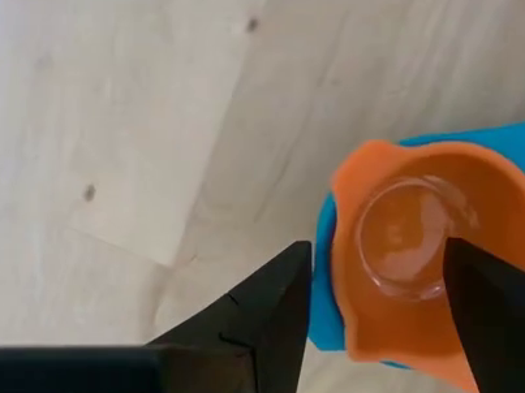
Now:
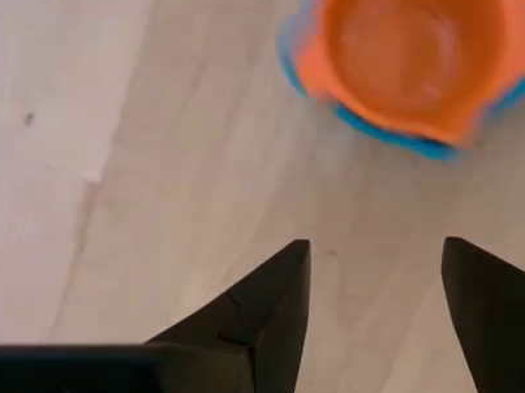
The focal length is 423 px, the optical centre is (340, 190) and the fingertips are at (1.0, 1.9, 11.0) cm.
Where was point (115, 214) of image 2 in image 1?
[184, 303]
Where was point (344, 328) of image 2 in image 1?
out of view
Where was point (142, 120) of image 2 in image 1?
[223, 200]
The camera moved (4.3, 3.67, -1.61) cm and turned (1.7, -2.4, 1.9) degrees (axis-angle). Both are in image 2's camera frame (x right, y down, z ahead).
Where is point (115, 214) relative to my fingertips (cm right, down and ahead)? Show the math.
In image 1: (184, 303)
Lens distortion: small
With the camera's turn undone = (184, 303) rotated by (-1.7, 2.4, -1.9) degrees = (207, 320)
Disparity in y = 320 - 214 = 106 px
Pixels from centre = 320 - 190 = 130 px
Depth = (focal length * move down - pixels from centre * move ahead) / disparity = (423 * 3.67 - 130 * (-1.61)) / 106 = (1552.41 - (-209.3)) / 106 = 1761.71 / 106 = 16.6 cm
Right of the camera = (x - centre x) * depth / focal length = (115 - 340) * 16.6 / 423 = -8.8 cm
Down from the camera = (y - centre y) * depth / focal length = (214 - 190) * 16.6 / 423 = 0.9 cm
From the fingertips = (right, down, depth) - fingertips = (-8.8, 0.9, 16.6) - (1.0, 1.9, 11.0) = (-9.8, -1.0, 5.6) cm
Between the fingers? no
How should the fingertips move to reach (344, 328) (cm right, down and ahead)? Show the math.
In image 1: out of view, so can't triangulate
Depth by eye ~ 16.6 cm
Right of the camera = (x - centre x) * depth / focal length = (344 - 340) * 16.6 / 423 = 0.2 cm
Down from the camera = (y - centre y) * depth / focal length = (328 - 190) * 16.6 / 423 = 5.4 cm
From the fingertips = (right, down, depth) - fingertips = (0.2, 5.4, 16.6) - (1.0, 1.9, 11.0) = (-0.8, 3.5, 5.6) cm
Between the fingers? no
